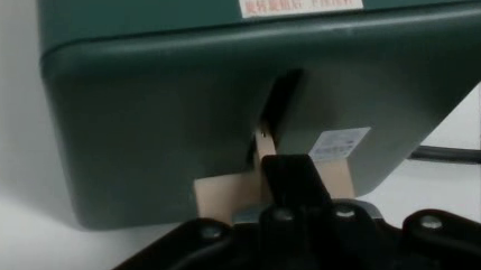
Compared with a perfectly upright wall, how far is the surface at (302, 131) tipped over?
0 degrees
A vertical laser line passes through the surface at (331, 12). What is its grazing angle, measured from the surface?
82 degrees
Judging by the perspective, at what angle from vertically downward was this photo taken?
24 degrees
